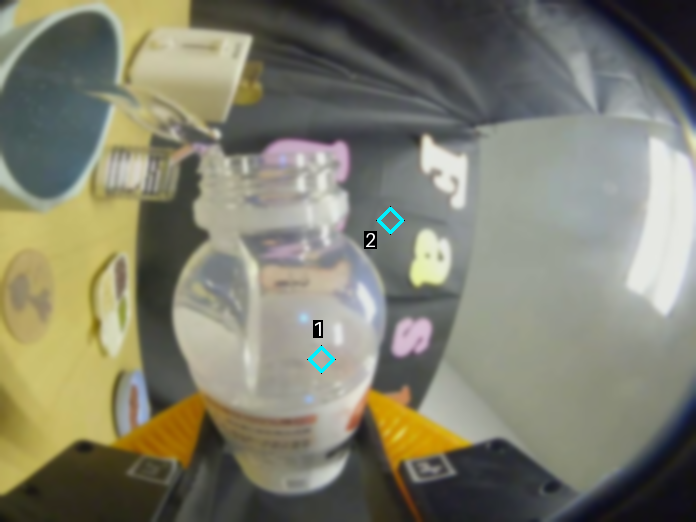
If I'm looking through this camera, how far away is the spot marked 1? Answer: 7.5 centimetres
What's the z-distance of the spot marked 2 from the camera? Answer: 109.1 centimetres
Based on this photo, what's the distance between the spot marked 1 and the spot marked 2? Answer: 105.0 centimetres
